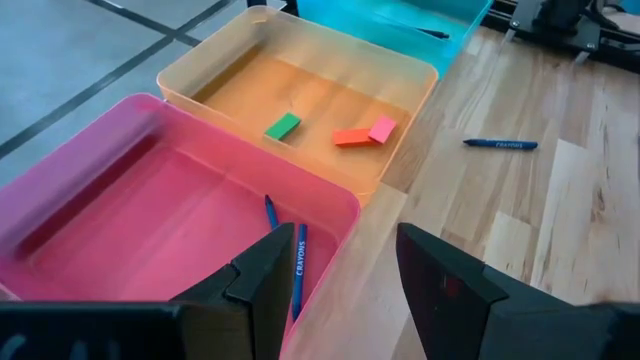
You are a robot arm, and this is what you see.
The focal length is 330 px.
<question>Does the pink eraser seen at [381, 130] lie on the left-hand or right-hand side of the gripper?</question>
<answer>The pink eraser seen at [381, 130]? right.</answer>
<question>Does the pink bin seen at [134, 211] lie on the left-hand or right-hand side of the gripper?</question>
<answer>The pink bin seen at [134, 211]? left.</answer>
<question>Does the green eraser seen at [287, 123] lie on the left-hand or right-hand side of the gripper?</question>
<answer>The green eraser seen at [287, 123]? left.</answer>
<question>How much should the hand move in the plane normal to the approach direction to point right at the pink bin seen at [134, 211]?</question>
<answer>Shift 19.5 cm to the left and 7.9 cm down.</answer>
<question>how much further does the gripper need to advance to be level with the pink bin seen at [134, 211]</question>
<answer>Approximately 19.0 cm.</answer>
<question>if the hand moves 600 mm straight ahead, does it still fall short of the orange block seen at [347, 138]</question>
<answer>No</answer>
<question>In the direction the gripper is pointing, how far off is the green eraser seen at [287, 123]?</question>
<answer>I'd say 28.1 cm.</answer>
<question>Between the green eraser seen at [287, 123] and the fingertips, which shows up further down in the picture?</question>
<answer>The fingertips are further down in the picture.</answer>
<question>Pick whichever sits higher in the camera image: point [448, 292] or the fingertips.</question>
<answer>The fingertips are higher in the camera image.</answer>
